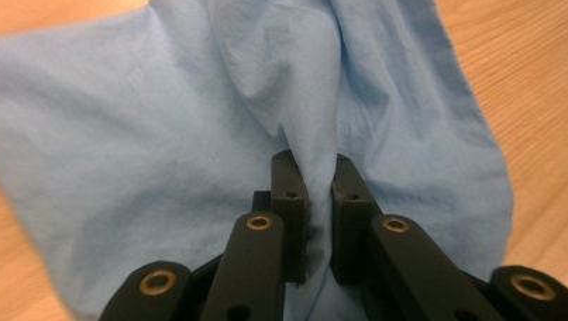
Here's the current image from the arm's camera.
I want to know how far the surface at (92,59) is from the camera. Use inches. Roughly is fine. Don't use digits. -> five inches
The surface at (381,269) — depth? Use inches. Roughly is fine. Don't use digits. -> three inches
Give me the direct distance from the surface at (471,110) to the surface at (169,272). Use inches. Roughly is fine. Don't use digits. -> six inches
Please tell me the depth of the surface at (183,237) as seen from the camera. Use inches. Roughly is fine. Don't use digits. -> four inches
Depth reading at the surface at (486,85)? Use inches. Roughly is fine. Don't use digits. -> six inches
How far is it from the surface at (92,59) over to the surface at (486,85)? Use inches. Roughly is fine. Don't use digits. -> seven inches
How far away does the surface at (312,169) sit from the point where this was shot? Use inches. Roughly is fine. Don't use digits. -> four inches
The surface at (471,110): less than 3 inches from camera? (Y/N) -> N
